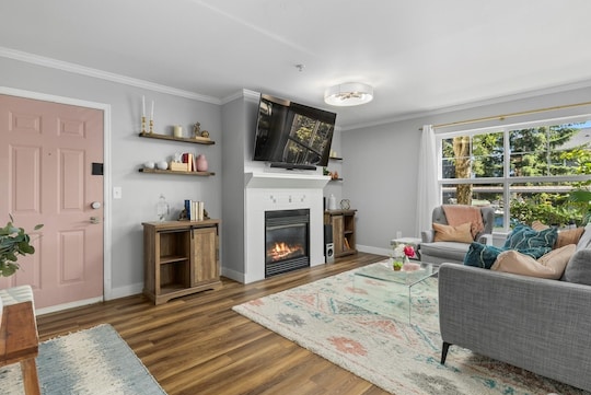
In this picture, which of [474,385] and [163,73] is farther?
[163,73]

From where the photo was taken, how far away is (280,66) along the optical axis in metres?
3.10

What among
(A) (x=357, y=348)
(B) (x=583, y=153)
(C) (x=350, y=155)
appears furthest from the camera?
(C) (x=350, y=155)

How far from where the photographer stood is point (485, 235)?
3978 millimetres

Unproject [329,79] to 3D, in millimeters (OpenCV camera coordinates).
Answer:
(380, -1335, 3500)

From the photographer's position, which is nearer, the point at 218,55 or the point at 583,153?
the point at 218,55

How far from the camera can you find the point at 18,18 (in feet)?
6.96

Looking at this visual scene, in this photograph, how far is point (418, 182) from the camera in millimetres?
4975

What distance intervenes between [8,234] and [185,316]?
6.06 feet

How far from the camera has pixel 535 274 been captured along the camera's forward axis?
183 cm

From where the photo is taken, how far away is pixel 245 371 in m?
2.03

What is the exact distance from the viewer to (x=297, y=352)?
2267 millimetres

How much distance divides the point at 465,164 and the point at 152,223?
4427 millimetres

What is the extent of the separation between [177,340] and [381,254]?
3974mm

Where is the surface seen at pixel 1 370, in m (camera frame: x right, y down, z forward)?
(-1.88, 1.10, 1.93)

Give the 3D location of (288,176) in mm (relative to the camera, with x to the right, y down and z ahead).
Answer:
(-107, -289, 4251)

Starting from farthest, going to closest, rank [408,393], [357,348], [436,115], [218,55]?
[436,115]
[218,55]
[357,348]
[408,393]

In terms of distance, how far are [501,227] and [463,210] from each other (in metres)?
0.60

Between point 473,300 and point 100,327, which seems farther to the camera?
point 100,327

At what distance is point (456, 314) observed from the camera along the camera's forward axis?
2.02m

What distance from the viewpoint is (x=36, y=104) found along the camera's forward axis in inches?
109

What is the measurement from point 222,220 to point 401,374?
290 cm

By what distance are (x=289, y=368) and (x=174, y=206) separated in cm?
242
